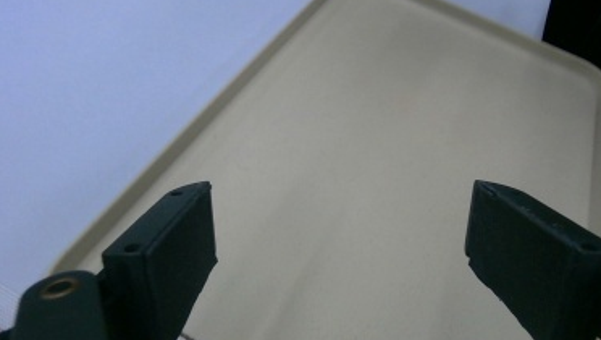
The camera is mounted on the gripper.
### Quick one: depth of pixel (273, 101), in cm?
approx. 25.7 cm

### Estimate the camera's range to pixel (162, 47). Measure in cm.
approx. 28.1 cm

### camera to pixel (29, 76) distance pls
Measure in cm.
approx. 25.1 cm

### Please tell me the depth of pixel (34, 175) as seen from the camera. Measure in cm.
approx. 21.1 cm

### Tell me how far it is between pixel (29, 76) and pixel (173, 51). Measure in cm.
approx. 9.8 cm

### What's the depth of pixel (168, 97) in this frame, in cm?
approx. 25.5 cm

